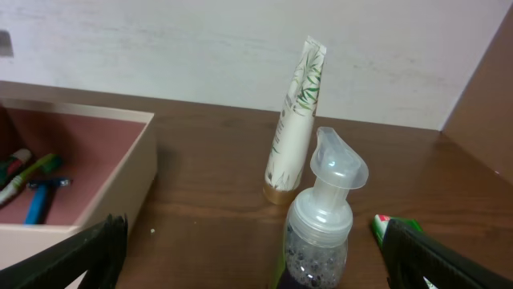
Query: Does reaching the white leaf-printed tube with the camera take a longer move than reaching the bottle near (319, 217)?
[1] no
[2] yes
Result: 2
Query: Were the photo printed and hung upside down on a wall, which of the bottle near (319, 217) or the white leaf-printed tube would be seen nearer the floor?
[1] the bottle
[2] the white leaf-printed tube
Result: 2
Query: In top-left-origin pixel coordinates, would checking whether the y of the white leaf-printed tube is below the y of the bottle near (319, 217) numerically return true?
[1] yes
[2] no
Result: 1
